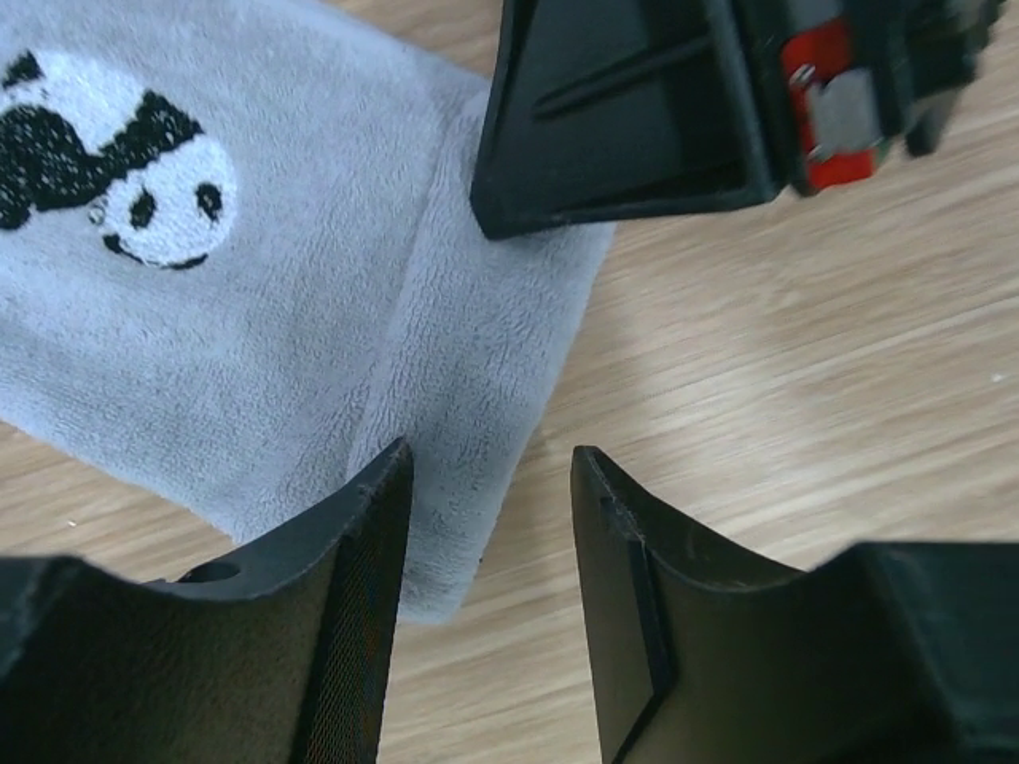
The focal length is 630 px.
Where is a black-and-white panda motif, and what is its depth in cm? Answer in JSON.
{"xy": [93, 142], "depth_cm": 15.6}
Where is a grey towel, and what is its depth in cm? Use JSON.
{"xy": [257, 287], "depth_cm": 16.0}
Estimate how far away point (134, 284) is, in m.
0.158
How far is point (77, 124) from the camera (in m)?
0.156
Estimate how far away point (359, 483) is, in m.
0.119
